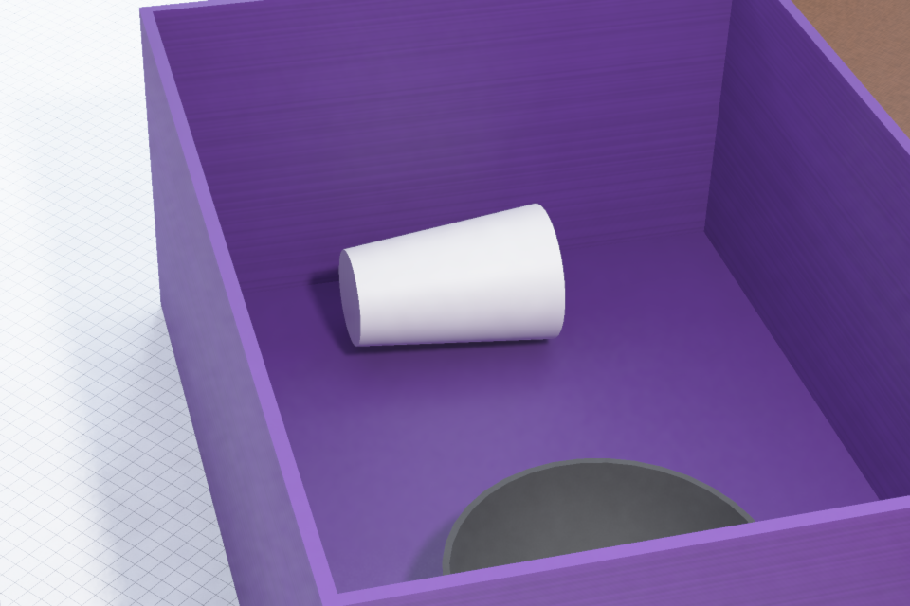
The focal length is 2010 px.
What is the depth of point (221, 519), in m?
0.880
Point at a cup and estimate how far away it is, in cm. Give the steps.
Location: (457, 283)
Opposite edges: (342, 296), (562, 268)
Size in the image = √((562 − 342)² + (296 − 268)²) = 222 px
Actual size ≈ 10.8 cm
Depth = focal length × actual size ÷ size in the image = 2010 × 10.8 ÷ 222 = 97.8 cm
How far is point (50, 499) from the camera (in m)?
0.906
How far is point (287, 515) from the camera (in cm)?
66.9
